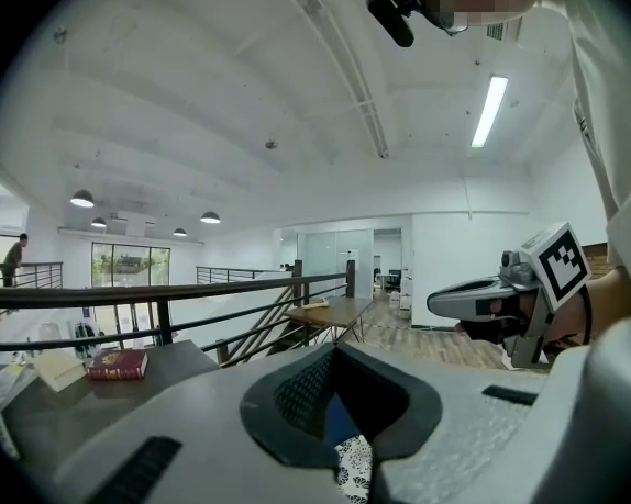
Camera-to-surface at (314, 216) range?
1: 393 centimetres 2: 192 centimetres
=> 1: 393 centimetres
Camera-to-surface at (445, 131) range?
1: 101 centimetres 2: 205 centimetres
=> 2: 205 centimetres
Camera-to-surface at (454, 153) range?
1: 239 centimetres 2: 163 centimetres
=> 1: 239 centimetres
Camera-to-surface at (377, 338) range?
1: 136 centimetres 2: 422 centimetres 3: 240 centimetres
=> 3: 240 centimetres
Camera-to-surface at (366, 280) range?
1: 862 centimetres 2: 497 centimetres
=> 2: 497 centimetres
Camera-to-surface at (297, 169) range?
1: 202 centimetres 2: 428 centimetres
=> 2: 428 centimetres
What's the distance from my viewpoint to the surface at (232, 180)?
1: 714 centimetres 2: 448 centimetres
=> 2: 448 centimetres
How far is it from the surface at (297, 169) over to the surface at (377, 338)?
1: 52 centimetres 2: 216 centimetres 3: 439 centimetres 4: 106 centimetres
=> 3: 439 centimetres
